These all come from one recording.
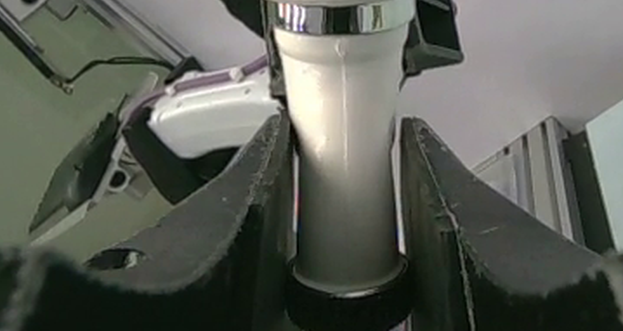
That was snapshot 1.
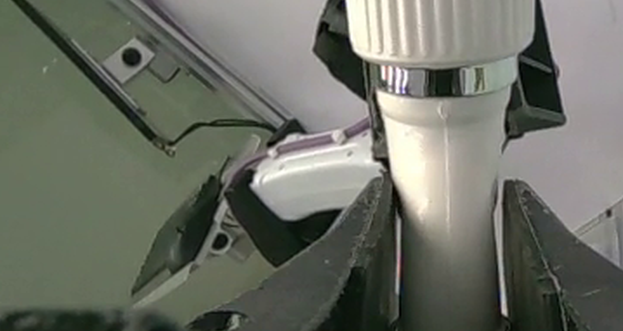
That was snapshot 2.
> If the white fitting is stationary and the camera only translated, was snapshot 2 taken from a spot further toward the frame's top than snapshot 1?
Yes
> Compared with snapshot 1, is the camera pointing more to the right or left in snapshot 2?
Left
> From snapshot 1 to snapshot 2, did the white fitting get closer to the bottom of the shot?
Yes
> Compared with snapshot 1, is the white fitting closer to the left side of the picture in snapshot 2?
No
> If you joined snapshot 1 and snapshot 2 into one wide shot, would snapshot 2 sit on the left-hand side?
Yes
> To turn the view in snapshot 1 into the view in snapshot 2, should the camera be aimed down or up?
Up
